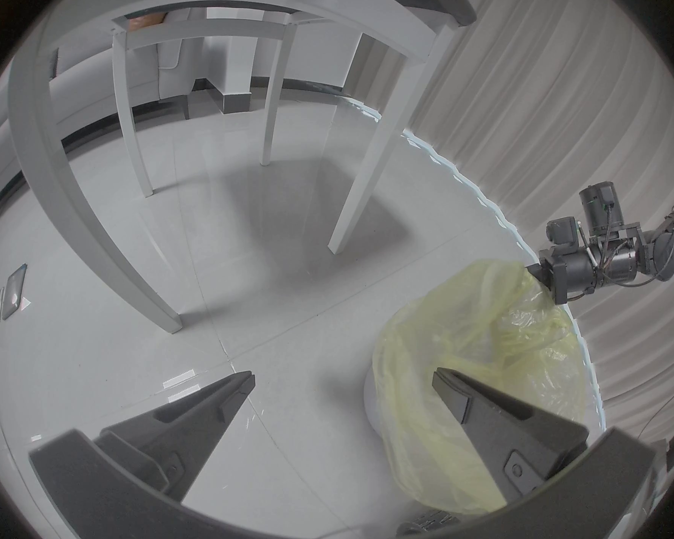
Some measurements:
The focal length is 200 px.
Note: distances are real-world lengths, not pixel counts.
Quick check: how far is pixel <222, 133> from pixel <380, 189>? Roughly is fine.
roughly 25 inches
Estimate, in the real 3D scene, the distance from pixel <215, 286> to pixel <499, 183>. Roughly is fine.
roughly 58 inches
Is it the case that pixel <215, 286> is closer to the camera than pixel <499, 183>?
yes
